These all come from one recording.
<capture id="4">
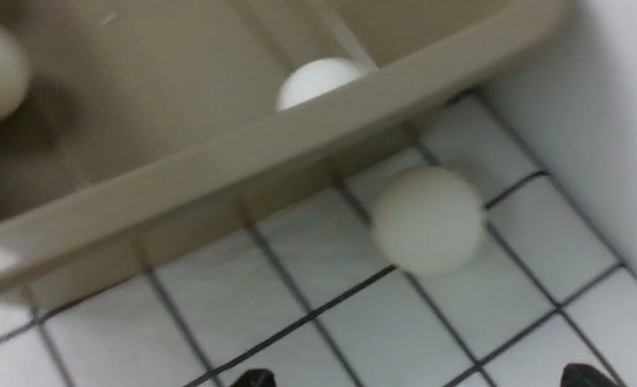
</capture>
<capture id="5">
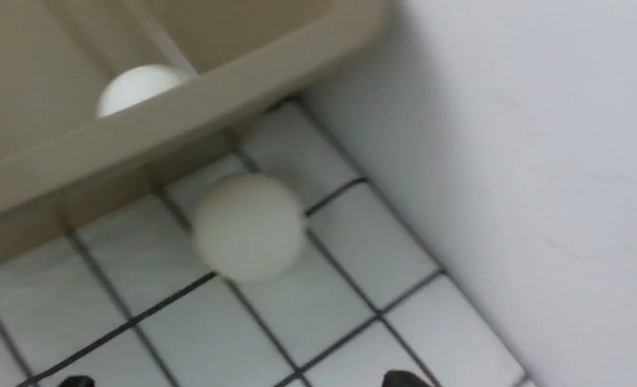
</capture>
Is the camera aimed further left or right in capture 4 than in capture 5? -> Left.
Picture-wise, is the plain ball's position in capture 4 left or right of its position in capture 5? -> Right.
